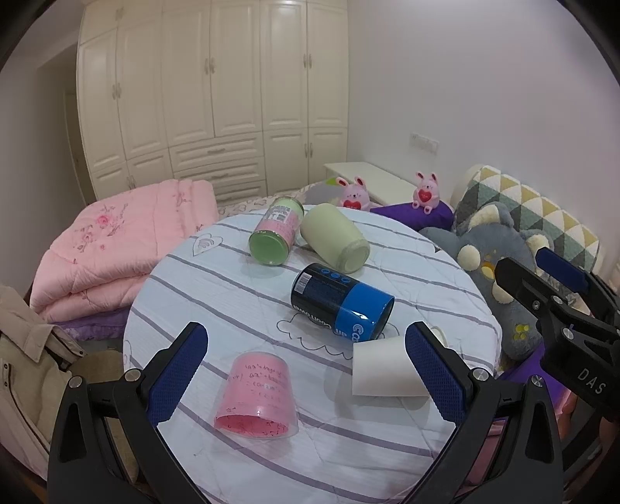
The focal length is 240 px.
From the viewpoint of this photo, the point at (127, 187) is 1540 mm away.
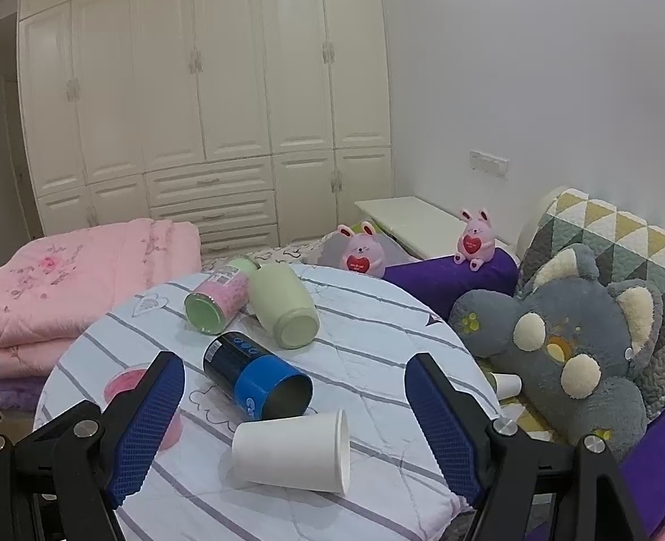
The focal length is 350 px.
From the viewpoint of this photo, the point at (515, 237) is 1266 mm away.
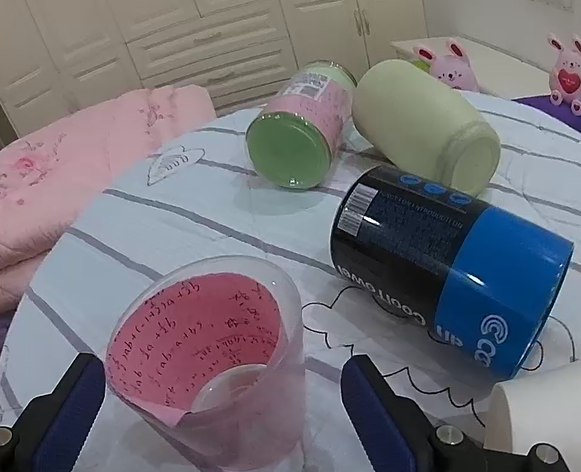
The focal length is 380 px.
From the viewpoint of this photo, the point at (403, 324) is 183 mm away.
